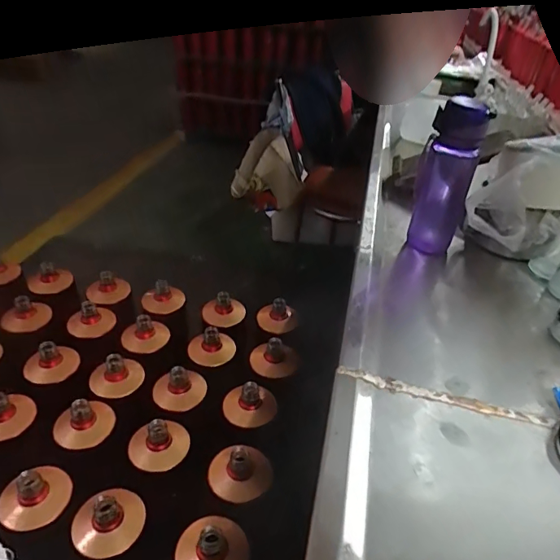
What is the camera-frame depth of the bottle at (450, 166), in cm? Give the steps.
Opposite edges: (472, 97), (421, 253)
Real size parallel to the image plane ≈ 25.3 cm
Size in pixels = √((472 - 421)² + (253 - 97)²) = 164 px
Focal length ≈ 460 px
Distance = focal length · real size / size in pixels = 460 · 25.3 / 164 = 71.0 cm
